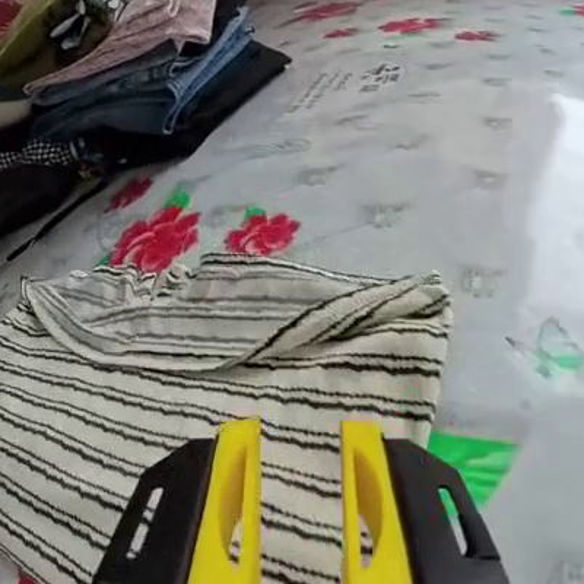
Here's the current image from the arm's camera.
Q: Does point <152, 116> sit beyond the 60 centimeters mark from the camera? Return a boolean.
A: True
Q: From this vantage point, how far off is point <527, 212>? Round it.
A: Roughly 44 centimeters.
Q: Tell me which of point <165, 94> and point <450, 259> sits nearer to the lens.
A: Point <450, 259>.
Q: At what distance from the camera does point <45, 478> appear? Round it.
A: Roughly 36 centimeters.
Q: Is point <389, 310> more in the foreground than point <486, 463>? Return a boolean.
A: False
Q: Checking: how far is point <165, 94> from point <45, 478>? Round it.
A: Roughly 67 centimeters.
